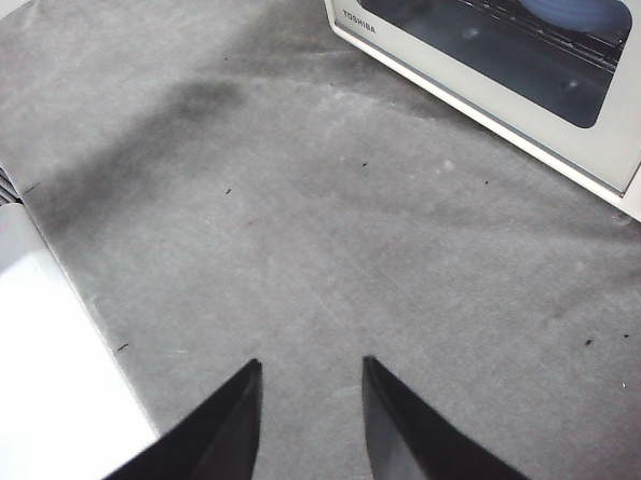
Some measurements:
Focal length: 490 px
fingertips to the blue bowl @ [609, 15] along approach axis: 16 centimeters
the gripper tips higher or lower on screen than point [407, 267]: Lower
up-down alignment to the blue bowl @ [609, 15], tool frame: Up: 10 centimeters
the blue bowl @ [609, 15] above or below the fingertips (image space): Above
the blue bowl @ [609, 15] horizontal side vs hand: Right
